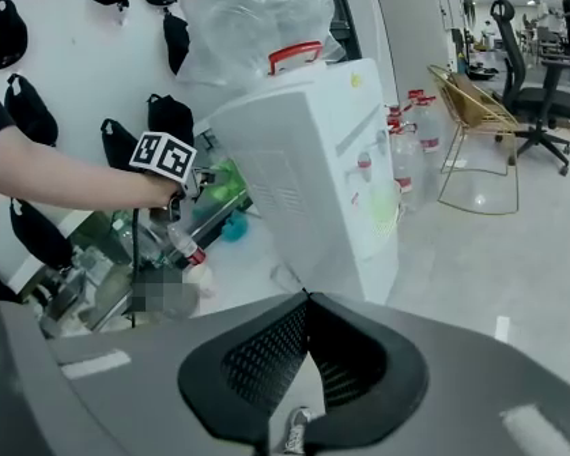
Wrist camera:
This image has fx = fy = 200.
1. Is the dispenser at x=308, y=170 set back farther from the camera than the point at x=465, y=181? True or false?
false
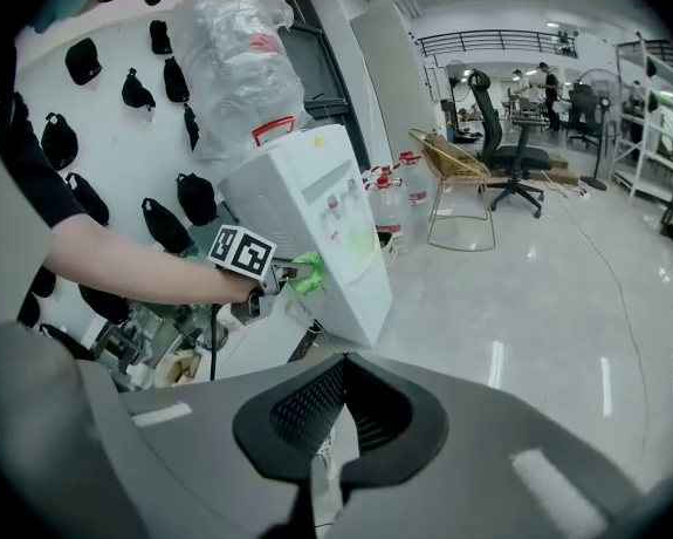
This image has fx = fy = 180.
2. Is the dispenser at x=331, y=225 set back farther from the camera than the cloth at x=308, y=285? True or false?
true
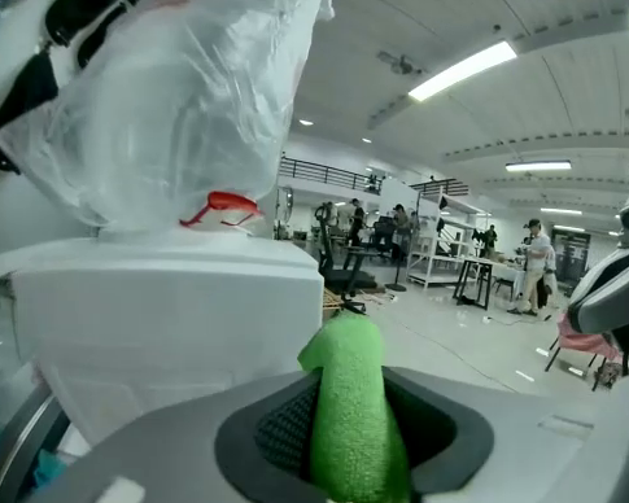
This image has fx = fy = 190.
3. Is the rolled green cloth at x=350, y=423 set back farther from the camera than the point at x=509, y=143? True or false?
false
